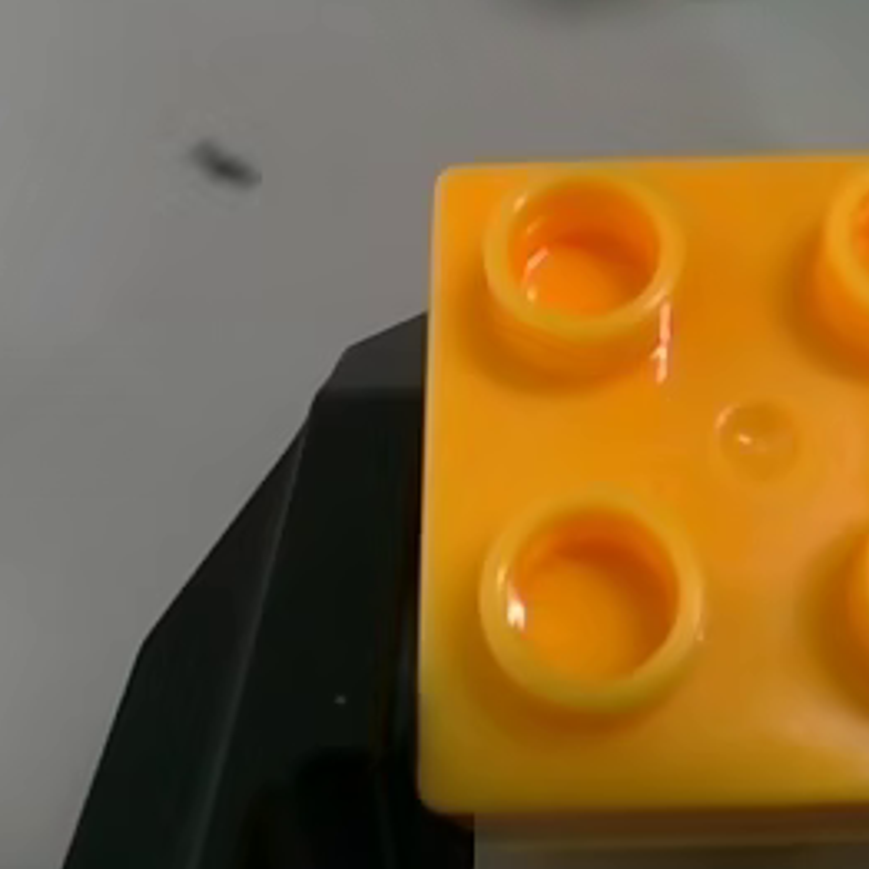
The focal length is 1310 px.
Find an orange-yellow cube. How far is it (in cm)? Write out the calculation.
Location: (774, 552)
Endpoints: (774, 160), (788, 820)
Size in the image = √((788 - 774)² + (820 - 160)²) = 660 px
True size ≈ 3.5 cm
Depth = focal length · true size / size in the image = 1310 · 3.5 / 660 = 6.9 cm
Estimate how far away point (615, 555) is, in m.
0.07
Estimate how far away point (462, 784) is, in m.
0.06
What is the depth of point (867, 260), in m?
0.07
